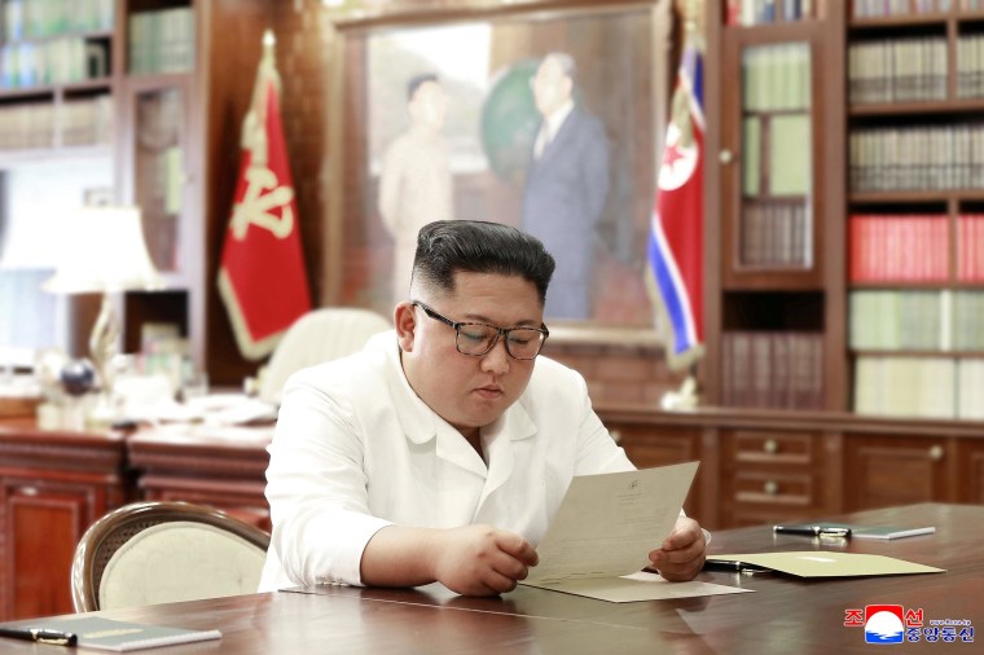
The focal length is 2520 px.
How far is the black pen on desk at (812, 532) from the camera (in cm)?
417.7
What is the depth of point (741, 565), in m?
3.546
